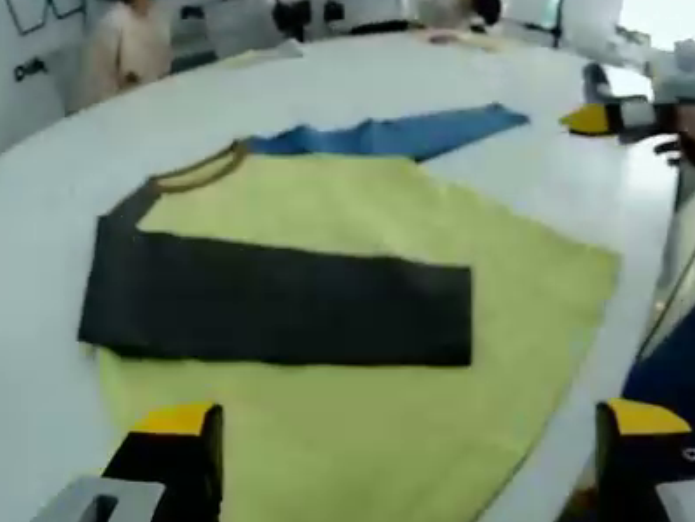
(1) The spot at pixel 510,46 is further than the spot at pixel 326,375 by how much?
Solution: ~1084 mm
(2) The spot at pixel 457,183 vs the yellow garment near 366,419: is the first one farther from the camera?
Solution: yep
(3) How far apart, point to point, are the yellow garment near 366,419 and the spot at pixel 177,204?
Solution: ~293 mm
(4) Guess how far the spot at pixel 118,209 is from the lens.
Solution: ~363 mm
(5) Would the spot at pixel 477,218 be more than 100 mm from the camera in this shot?
Solution: yep
